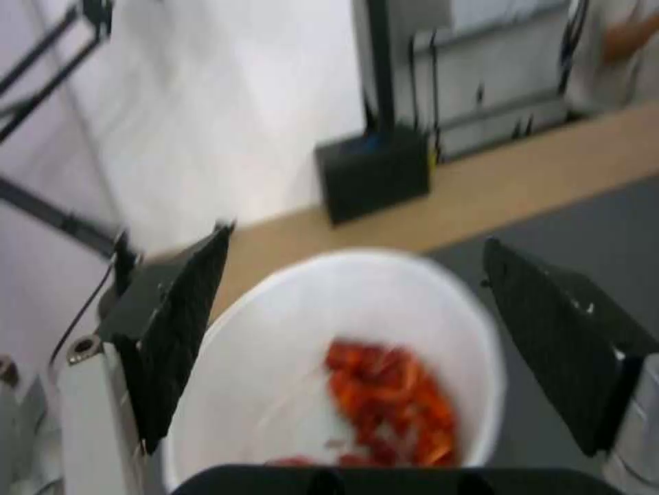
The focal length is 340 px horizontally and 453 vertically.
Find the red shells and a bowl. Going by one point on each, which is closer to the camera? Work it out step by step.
Red shells: pixel (390, 398), depth ≈ 29.4 cm
Bowl: pixel (288, 386), depth ≈ 33.5 cm
Depths: 29.4 < 33.5
Closer to the camera: red shells
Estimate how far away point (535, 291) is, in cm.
9.7
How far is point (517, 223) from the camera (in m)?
0.515
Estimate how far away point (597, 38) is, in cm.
180.6
